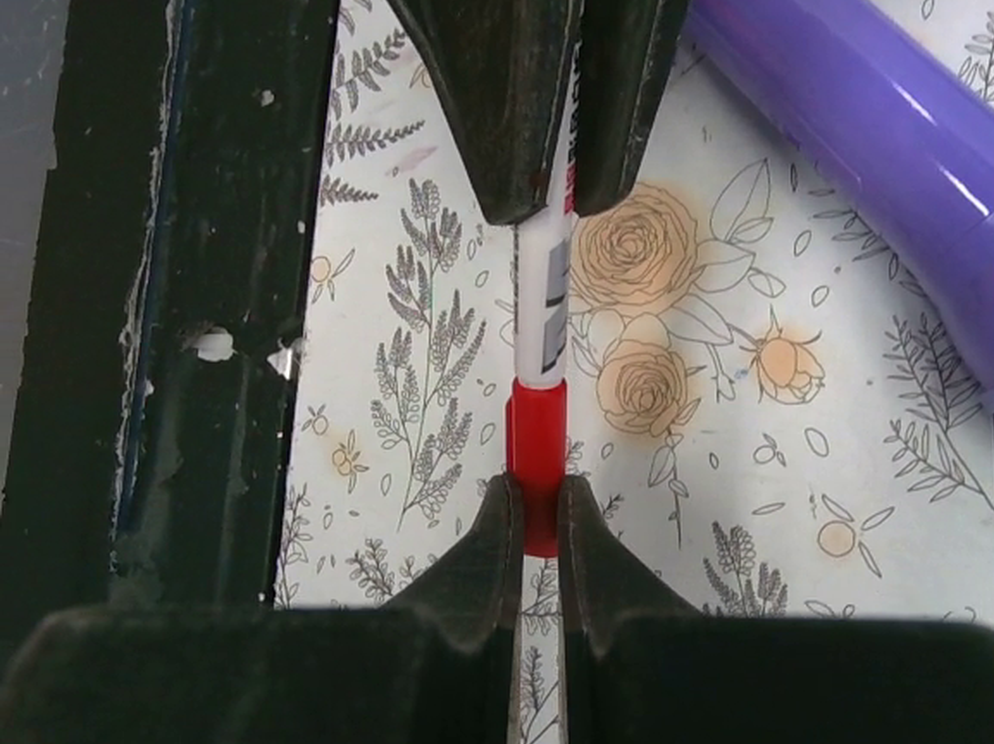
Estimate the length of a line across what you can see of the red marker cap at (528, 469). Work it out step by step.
Real span ≈ 1.2 cm
Opposite edges: (507, 469), (564, 469)
Span in pixels = 564 - 507 = 57 px
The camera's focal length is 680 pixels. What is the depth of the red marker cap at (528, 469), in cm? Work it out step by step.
Distance from the camera = focal length * real span / span in pixels = 680 * 1.2 / 57 = 14.3 cm
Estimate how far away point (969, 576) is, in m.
0.167
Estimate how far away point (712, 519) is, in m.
0.185
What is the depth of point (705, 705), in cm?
3.2
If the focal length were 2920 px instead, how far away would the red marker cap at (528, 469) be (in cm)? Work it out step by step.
Distance from the camera = focal length * real span / span in pixels = 2920 * 1.2 / 57 = 61.5 cm
